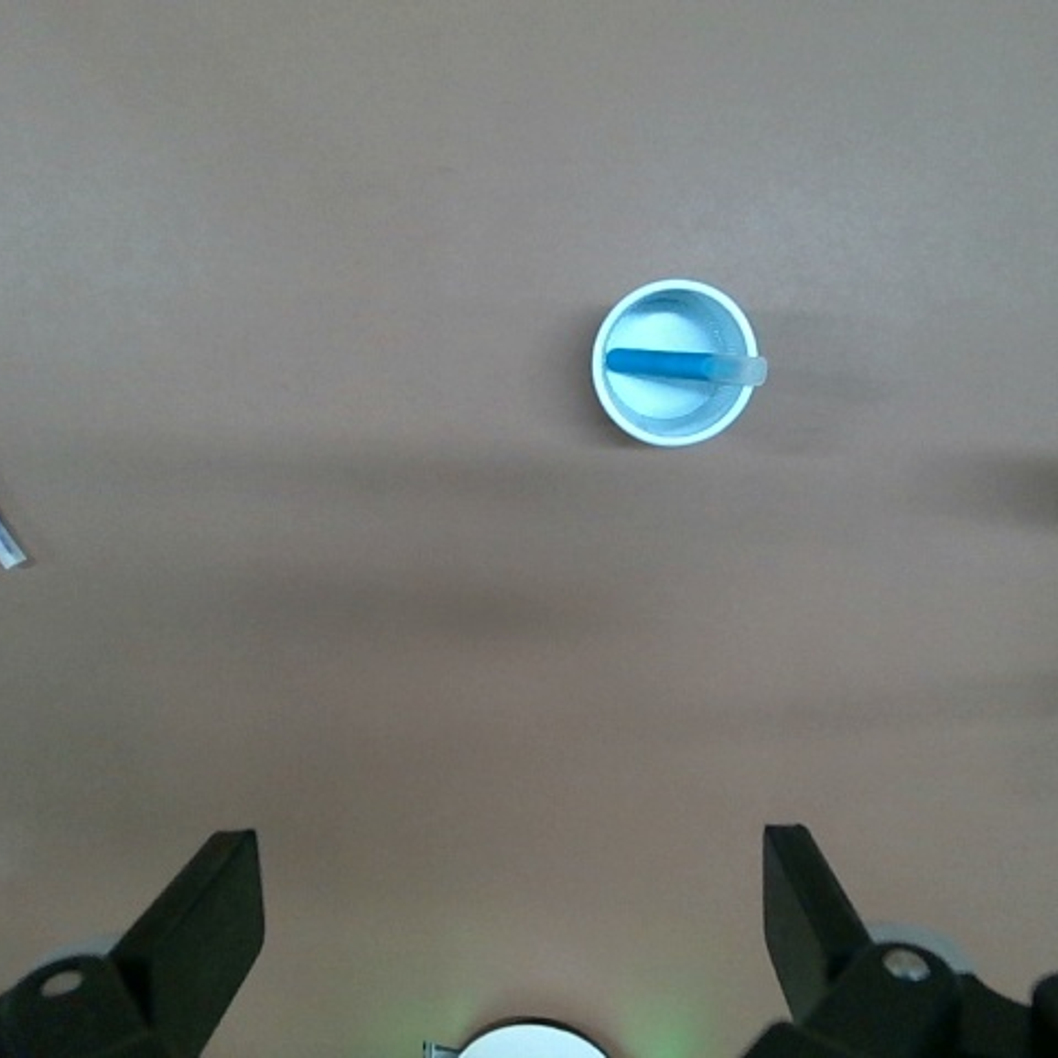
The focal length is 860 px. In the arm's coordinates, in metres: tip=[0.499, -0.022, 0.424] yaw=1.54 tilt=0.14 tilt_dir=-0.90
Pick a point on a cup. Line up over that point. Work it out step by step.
Cup: at (675, 408)
Where the gripper would land: (613, 492)
Gap right in the image ~ 0.041 m
Gap up in the image ~ 0.056 m
Image right, in the arm's axes = (cos(yaw), sin(yaw)) = (cos(1.54), sin(1.54)) = (0.031, 1.000)
Image up, in the arm's axes = (-sin(yaw), cos(yaw)) = (-1.000, 0.031)
Move = gap right * image right + gap up * image up = 0.041 * (0.031, 1.000) + 0.056 * (-1.000, 0.031) = (-0.055, 0.043) m
Target = tip + move = (0.499, -0.022) + (-0.055, 0.043) = (0.444, 0.021) m
Distance to move = sqrt((-0.055)**2 + 0.043**2) = 0.070 m
Lined up before moving (within 0.02 m)? 0.070 >= 0.02, so no
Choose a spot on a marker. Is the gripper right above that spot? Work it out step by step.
Marker: at (666, 364)
Where the gripper would land: (613, 492)
Gap right in the image ~ 0.034 m
Gap up in the image ~ 0.086 m
Image right, in the arm's axes = (cos(yaw), sin(yaw)) = (cos(1.54), sin(1.54)) = (0.031, 1.000)
Image up, in the arm's axes = (-sin(yaw), cos(yaw)) = (-1.000, 0.031)
Move = gap right * image right + gap up * image up = 0.034 * (0.031, 1.000) + 0.086 * (-1.000, 0.031) = (-0.085, 0.037) m
Target = tip + move = (0.499, -0.022) + (-0.085, 0.037) = (0.414, 0.015) m
Distance to move = sqrt((-0.085)**2 + 0.037**2) = 0.093 m
Lined up (within 0.02 m)? 0.093 >= 0.02, so no
